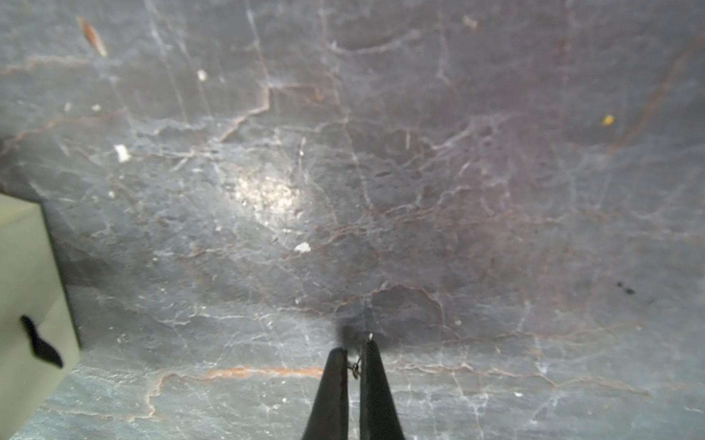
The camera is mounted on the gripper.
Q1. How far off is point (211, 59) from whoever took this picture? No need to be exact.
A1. 59 millimetres.

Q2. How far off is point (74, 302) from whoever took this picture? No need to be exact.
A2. 104 millimetres.

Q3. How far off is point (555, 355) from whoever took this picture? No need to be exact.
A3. 94 millimetres.

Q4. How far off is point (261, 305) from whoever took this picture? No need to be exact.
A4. 95 millimetres.

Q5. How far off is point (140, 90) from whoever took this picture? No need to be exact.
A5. 64 millimetres.

